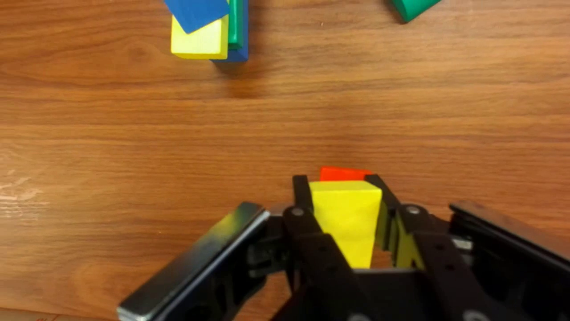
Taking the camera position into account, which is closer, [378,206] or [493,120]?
[378,206]

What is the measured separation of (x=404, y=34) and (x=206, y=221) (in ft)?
0.70

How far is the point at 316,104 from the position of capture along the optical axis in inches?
9.88

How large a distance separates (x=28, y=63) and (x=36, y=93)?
2.6 cm

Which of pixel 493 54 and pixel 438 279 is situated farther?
pixel 493 54

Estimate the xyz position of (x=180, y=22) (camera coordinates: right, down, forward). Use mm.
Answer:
(-60, -79, 186)

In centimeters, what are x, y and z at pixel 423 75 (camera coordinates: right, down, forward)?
(10.0, -6.2, 23.7)

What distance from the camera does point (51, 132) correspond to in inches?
11.38

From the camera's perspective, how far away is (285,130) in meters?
0.26

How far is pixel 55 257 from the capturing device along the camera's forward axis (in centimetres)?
30.4

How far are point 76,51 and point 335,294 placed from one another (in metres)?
0.30

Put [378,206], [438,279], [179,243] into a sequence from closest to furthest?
[438,279] → [378,206] → [179,243]

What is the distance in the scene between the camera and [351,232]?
154 millimetres

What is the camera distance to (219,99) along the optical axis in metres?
0.26

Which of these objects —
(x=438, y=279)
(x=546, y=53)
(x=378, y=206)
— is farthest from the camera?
(x=546, y=53)

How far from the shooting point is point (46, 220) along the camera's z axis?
11.84 inches

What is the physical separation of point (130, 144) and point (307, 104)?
0.15 metres

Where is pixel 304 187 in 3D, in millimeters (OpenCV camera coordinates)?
(9, 12, 151)

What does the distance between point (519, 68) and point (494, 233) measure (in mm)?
172

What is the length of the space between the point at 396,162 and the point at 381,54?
0.265ft

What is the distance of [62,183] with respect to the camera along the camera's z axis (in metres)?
0.29

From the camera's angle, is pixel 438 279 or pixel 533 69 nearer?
pixel 438 279

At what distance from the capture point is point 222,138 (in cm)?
26.5
